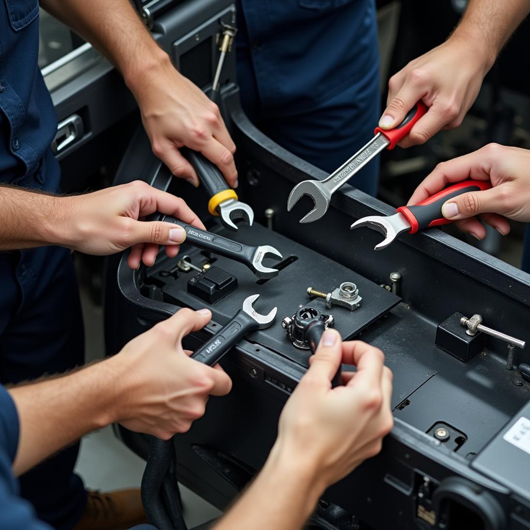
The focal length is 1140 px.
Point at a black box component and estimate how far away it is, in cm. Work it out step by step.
Position in the image: (458, 339)
Edges: (438, 325), (479, 353)
Span in the image = sqrt((479 - 438)**2 + (353 - 325)**2) = 50 px
Real span ~ 5.0 cm
Distance = focal length * real span / span in the image = 1140 * 5.0 / 50 = 114.0 cm
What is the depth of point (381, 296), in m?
1.194
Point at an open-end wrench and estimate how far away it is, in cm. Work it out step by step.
Position in the image: (418, 214)
Edges: (350, 228), (489, 181)
Span in the image = sqrt((489 - 350)**2 + (228 - 181)**2) = 147 px
Real span ~ 15.1 cm
Distance = focal length * real span / span in the image = 1140 * 15.1 / 147 = 117.1 cm
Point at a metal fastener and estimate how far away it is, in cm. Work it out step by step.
Position in the image: (479, 327)
Edges: (460, 319), (525, 345)
Span in the image = sqrt((525 - 460)**2 + (345 - 319)**2) = 70 px
Real span ~ 7.1 cm
Distance = focal length * real span / span in the image = 1140 * 7.1 / 70 = 115.6 cm
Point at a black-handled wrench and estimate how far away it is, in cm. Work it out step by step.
Position in the image: (230, 248)
Edges: (160, 219), (278, 271)
Span in the image = sqrt((278 - 160)**2 + (271 - 219)**2) = 129 px
Real span ~ 13.7 cm
Distance = focal length * real span / span in the image = 1140 * 13.7 / 129 = 121.1 cm
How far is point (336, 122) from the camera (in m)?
1.583
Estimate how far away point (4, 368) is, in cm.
135.6
